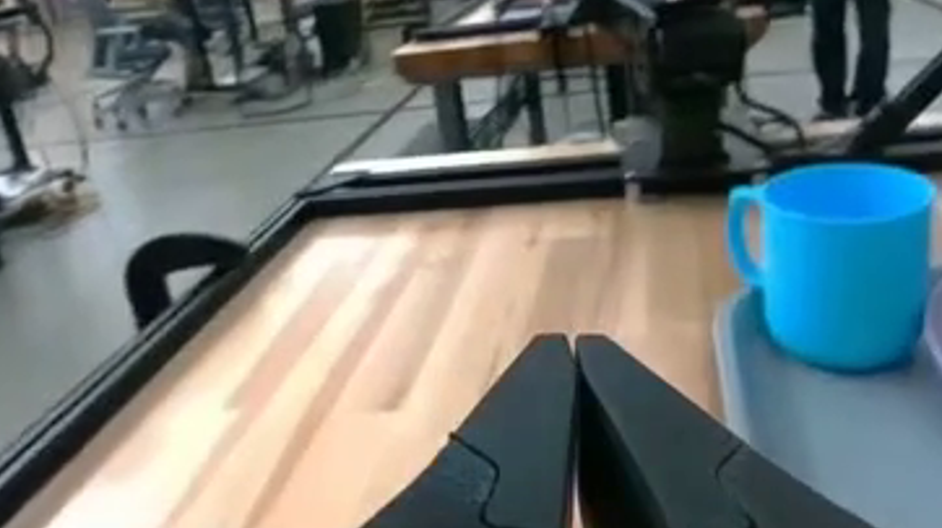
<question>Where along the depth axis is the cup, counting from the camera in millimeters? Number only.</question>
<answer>418</answer>
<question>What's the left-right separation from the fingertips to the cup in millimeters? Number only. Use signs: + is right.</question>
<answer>+152</answer>
